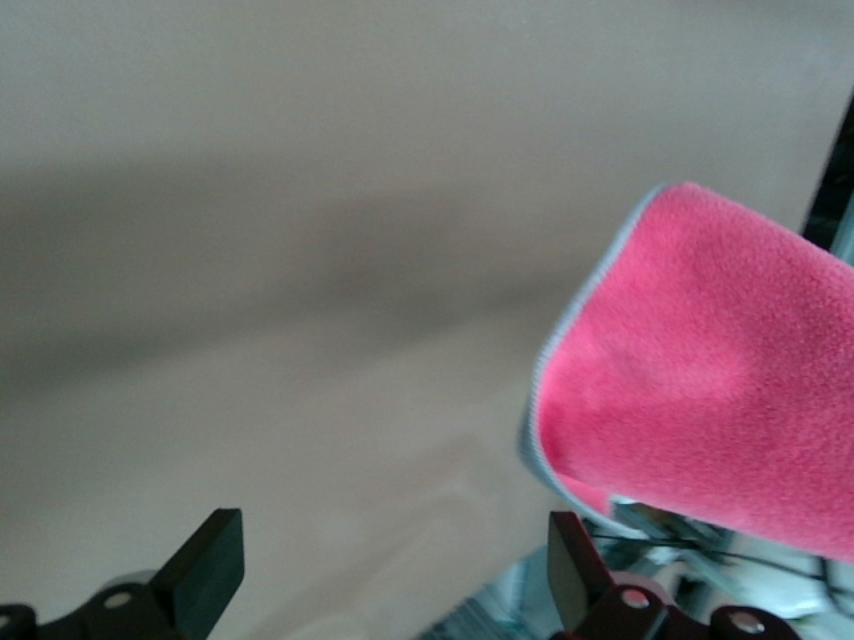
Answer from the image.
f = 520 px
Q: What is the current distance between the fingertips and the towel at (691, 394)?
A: 138 millimeters
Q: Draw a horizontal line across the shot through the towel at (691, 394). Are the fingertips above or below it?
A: below
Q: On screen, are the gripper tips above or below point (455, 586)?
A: above
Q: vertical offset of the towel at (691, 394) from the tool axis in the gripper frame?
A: 28 millimeters up
